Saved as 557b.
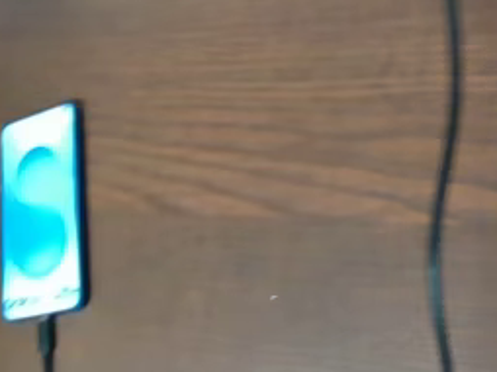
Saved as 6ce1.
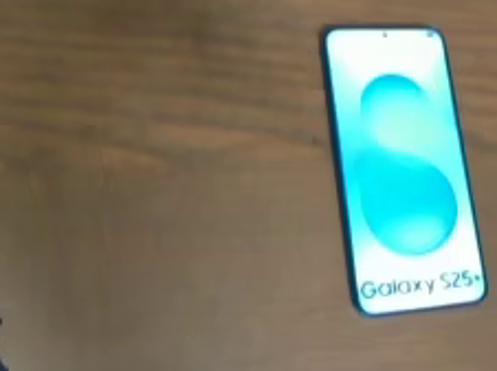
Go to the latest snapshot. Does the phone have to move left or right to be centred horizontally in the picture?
left
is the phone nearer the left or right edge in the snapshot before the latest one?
left
